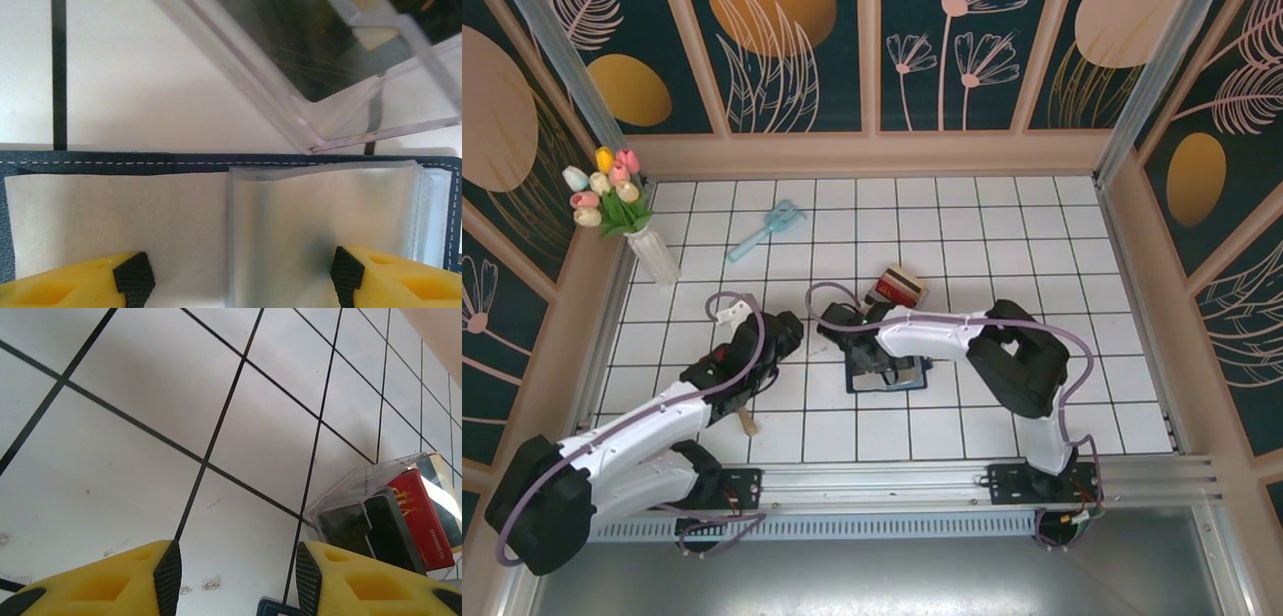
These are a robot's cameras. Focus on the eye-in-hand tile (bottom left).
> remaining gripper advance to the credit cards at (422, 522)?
134mm
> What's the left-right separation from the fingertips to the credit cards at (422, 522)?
right: 155mm
